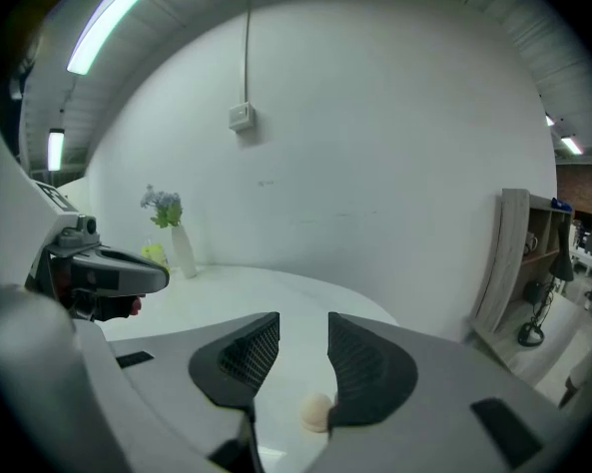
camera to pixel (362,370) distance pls The camera is 5.9 cm from pixel (362,370).
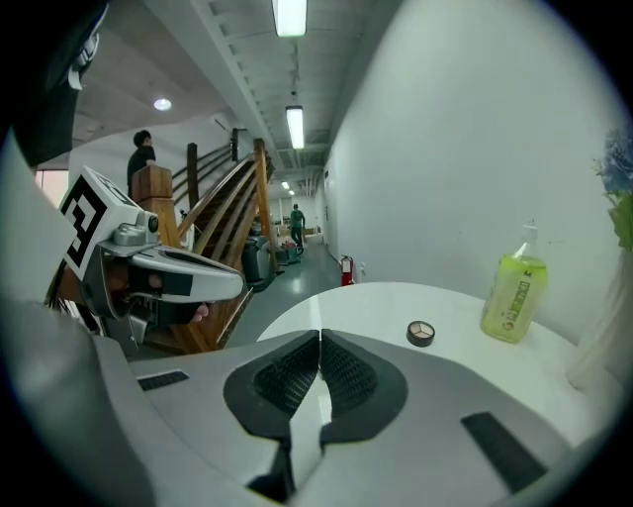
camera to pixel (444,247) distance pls The camera is 49.7 cm from pixel (444,247).
